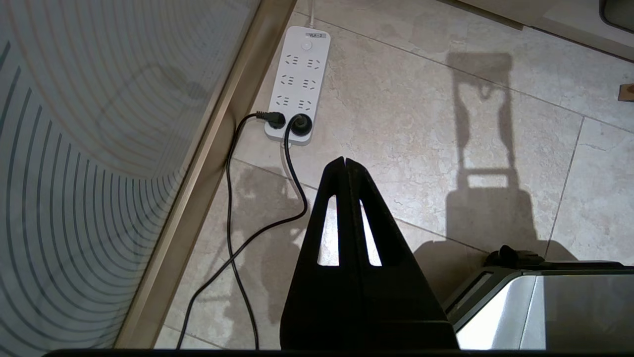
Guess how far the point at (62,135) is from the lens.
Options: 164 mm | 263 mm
263 mm
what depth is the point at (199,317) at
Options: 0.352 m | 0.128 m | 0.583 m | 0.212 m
0.583 m
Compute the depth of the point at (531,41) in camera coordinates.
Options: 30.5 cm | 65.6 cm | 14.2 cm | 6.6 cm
65.6 cm
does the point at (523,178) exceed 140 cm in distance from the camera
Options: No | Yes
No
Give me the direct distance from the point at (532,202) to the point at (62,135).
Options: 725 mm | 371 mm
725 mm
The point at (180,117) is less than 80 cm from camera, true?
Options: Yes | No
Yes
